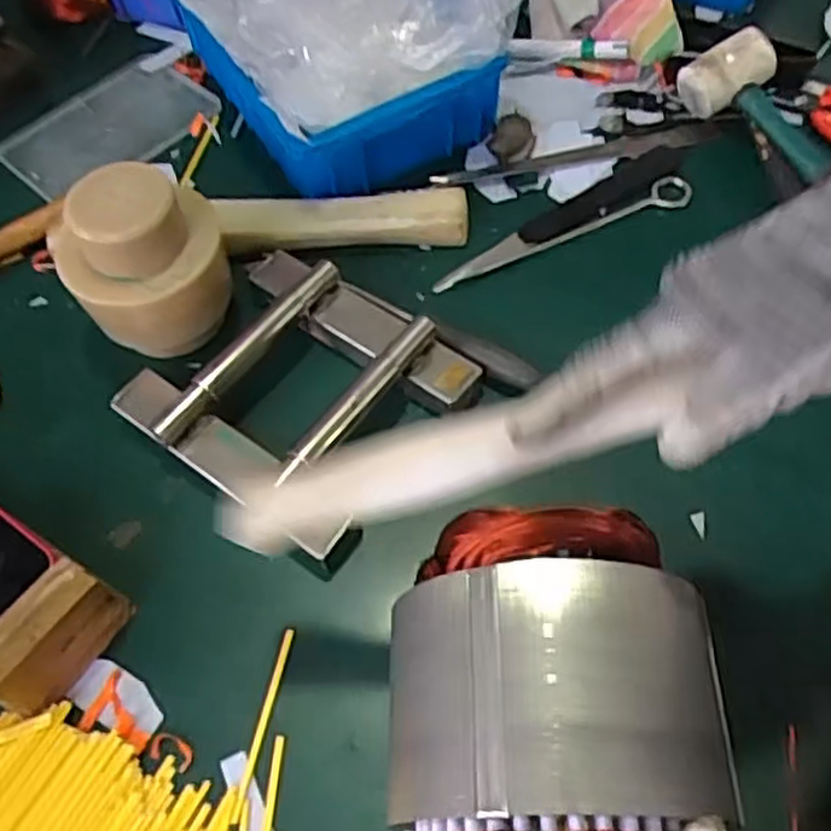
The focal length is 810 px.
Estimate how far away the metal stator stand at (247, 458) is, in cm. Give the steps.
Endpoints: (223, 494), (426, 319)
True size ≈ 19.0 cm
Size in pixels = √((426 - 223)² + (494 - 319)²) = 268 px
Distance = focal length × true size / size in pixels = 810 × 19.0 / 268 = 57.4 cm
